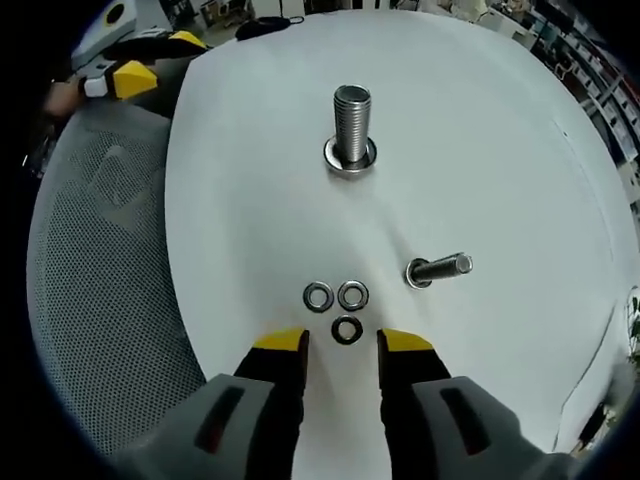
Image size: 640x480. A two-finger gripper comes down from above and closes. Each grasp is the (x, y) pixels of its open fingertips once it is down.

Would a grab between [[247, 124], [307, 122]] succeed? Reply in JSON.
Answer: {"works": false, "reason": "misses"}

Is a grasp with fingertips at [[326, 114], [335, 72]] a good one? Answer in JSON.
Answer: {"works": false, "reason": "finger_hits_object"}

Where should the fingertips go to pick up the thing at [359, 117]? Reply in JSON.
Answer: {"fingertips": [[319, 128], [384, 131]]}

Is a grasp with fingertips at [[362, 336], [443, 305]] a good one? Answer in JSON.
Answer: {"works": false, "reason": "slips"}

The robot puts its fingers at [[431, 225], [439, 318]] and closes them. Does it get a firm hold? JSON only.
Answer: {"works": true}

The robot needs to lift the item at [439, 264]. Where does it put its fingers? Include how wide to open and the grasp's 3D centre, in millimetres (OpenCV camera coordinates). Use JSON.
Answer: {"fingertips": [[430, 241], [442, 300]], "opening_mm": 32, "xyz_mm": [54, 17, 99]}

